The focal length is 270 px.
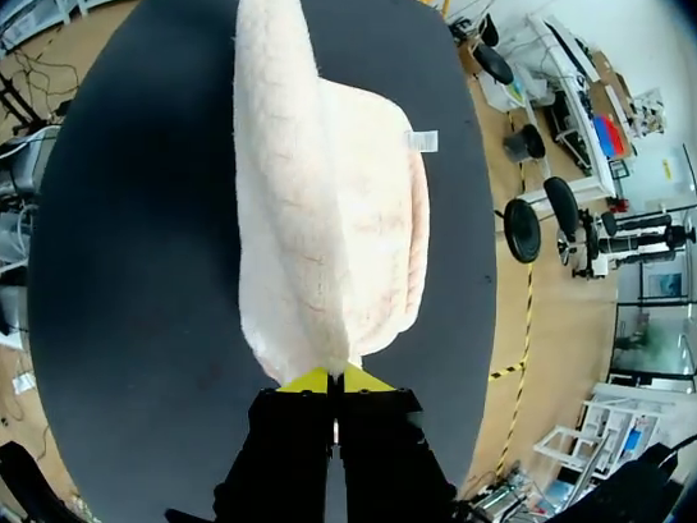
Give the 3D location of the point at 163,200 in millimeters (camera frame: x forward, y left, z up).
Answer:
(232, 196, 68)

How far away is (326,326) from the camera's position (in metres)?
0.11

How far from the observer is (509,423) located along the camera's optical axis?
1.31 metres

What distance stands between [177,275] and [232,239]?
0.07 metres

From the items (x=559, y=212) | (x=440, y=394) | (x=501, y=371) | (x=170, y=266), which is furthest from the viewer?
(x=501, y=371)

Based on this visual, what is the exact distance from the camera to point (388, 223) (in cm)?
30.1

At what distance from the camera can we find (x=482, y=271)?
1.231ft

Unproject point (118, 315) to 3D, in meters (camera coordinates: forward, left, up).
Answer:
(0.202, 0.242, -0.054)

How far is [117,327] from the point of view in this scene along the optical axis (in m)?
0.20

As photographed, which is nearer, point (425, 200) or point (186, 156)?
point (186, 156)

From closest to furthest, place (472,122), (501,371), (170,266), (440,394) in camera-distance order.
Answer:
1. (170,266)
2. (440,394)
3. (472,122)
4. (501,371)

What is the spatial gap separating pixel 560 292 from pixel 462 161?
1966 millimetres

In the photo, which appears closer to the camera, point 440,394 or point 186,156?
point 186,156

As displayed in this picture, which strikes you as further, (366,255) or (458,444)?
(458,444)

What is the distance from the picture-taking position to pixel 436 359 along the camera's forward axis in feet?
1.09

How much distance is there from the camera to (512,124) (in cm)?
159.9

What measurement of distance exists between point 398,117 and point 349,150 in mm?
104

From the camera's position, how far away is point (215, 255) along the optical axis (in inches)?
9.81

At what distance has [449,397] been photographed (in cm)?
33.6

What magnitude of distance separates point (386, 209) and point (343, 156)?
77mm

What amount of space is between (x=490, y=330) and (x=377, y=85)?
414 mm

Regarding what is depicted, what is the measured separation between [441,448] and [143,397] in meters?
0.41

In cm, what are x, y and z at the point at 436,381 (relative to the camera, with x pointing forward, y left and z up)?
(32.9, -12.2, -16.3)
